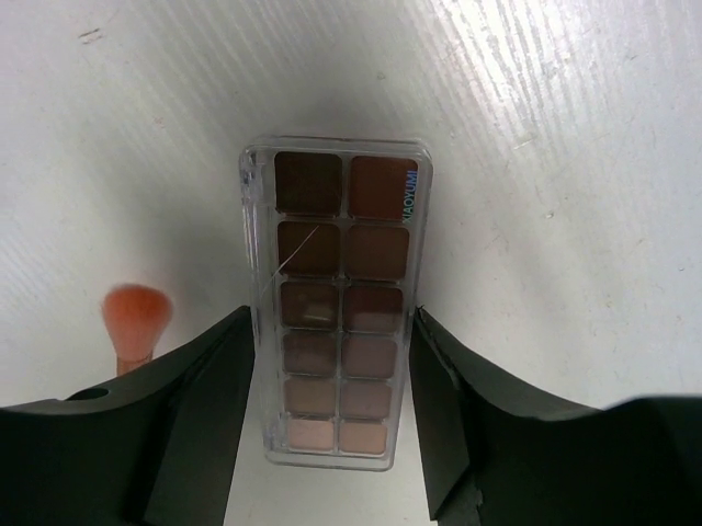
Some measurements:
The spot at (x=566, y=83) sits 11.1 centimetres from the camera.
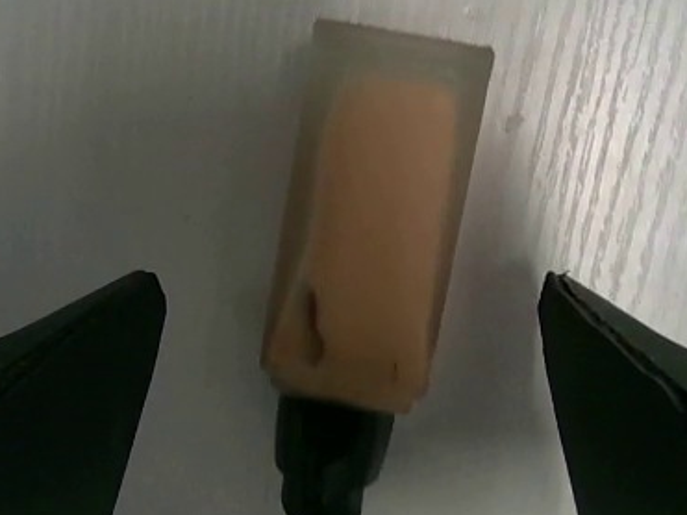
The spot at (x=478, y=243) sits 15.6 centimetres from the camera.
